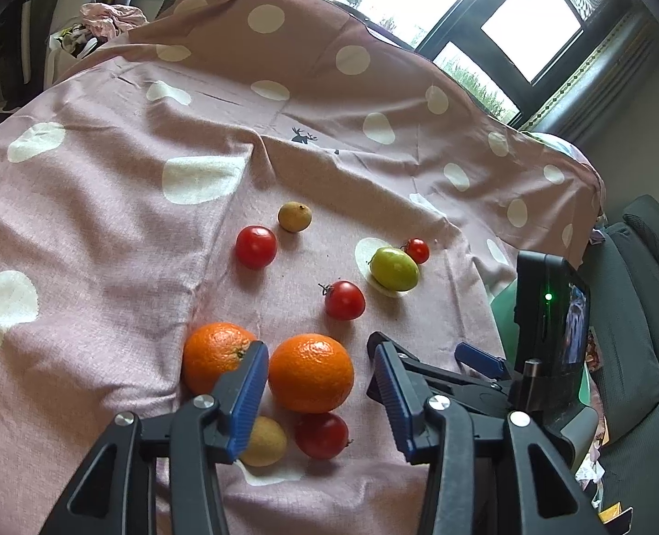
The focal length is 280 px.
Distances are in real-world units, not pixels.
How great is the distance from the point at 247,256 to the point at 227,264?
0.57 inches

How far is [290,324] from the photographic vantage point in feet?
0.597

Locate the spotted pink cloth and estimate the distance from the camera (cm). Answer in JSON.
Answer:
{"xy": [96, 236], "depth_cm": 13.3}

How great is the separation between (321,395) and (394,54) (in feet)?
1.997

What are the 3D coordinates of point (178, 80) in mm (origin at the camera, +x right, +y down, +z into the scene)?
(-212, -270, 289)

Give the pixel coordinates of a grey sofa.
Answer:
[644, 345]

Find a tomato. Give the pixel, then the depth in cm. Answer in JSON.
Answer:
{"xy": [322, 435], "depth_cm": 12.5}

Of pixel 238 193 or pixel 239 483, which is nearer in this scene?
pixel 239 483

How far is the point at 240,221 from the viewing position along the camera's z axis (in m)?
0.203

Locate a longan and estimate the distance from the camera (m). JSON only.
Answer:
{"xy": [263, 441], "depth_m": 0.109}

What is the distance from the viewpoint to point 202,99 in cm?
28.9

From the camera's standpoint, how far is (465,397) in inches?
4.52

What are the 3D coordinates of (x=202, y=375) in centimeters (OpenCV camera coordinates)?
(-5.5, 4.7, 10.6)

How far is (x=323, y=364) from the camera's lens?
0.428 ft

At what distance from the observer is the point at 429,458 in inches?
2.42

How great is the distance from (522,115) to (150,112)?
1622 millimetres

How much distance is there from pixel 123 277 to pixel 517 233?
2.333 feet

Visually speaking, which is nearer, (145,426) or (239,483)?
(145,426)

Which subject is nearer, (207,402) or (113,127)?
(207,402)

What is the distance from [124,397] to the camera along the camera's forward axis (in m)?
0.080

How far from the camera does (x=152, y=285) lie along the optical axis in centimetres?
12.6
